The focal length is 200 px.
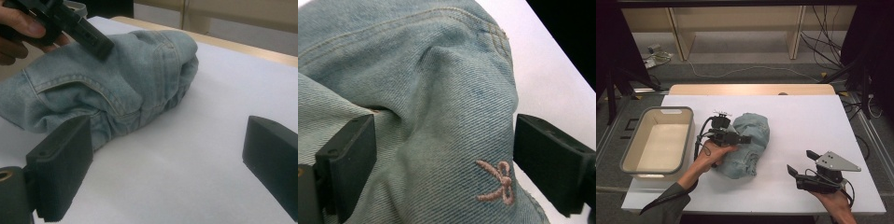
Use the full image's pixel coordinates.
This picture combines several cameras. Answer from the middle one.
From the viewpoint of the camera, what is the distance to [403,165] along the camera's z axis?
0.098 m

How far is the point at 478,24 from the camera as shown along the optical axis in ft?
0.422

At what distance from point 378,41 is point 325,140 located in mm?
57

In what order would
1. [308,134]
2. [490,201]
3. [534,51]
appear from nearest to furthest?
1. [490,201]
2. [308,134]
3. [534,51]

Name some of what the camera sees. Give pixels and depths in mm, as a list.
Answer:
- small pinkish embroidered bow (507,182): 80 mm

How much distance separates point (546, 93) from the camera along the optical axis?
0.343 meters

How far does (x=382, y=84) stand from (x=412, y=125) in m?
0.027

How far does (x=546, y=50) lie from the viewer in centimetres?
39.8

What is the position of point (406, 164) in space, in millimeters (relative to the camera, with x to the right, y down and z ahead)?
(-20, 25, 96)

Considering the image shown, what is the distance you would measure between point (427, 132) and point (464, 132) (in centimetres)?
2.2

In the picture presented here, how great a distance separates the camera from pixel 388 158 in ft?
0.367

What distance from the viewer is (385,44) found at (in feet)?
0.338

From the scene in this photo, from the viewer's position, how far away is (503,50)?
0.135 meters

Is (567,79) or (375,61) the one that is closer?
(375,61)

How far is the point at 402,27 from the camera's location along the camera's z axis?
10.5 cm

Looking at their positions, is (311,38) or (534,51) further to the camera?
(534,51)

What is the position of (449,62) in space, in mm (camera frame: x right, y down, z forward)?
(1, -25, 101)

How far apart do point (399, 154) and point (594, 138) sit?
37.2cm
